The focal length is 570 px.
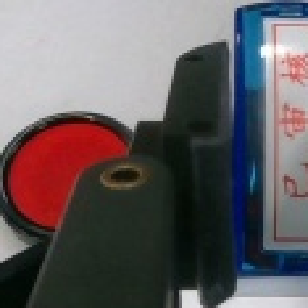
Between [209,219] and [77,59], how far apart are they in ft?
0.80

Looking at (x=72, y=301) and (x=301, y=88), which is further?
(x=301, y=88)

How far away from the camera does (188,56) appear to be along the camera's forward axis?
4.44 inches

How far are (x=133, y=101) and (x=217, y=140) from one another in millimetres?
220

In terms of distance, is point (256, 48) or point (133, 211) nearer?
point (133, 211)

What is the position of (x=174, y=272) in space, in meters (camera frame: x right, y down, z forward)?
(0.003, 0.014, 0.069)

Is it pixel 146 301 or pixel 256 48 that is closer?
pixel 146 301

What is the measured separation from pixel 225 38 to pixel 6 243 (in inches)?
6.32

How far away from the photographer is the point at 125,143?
0.27 metres

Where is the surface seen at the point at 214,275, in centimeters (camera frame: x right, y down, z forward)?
(1.0, 2.0, 9.6)

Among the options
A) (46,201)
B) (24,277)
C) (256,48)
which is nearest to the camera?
(24,277)

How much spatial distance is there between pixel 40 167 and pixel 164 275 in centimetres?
21.2

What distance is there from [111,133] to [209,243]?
18.9 cm

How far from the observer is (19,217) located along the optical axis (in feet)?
0.84

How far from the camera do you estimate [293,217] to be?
0.10m

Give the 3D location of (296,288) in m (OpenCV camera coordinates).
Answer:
(0.027, 0.026, 0.107)

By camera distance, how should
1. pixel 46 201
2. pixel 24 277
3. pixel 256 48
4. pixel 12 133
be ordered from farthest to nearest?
1. pixel 12 133
2. pixel 46 201
3. pixel 256 48
4. pixel 24 277

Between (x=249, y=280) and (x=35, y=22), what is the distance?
26.4 cm

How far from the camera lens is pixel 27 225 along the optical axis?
25.3 centimetres

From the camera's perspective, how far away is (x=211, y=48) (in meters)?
0.12

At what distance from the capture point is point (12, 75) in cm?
31.5

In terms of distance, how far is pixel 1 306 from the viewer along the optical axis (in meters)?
0.08

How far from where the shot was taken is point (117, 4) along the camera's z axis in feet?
1.12
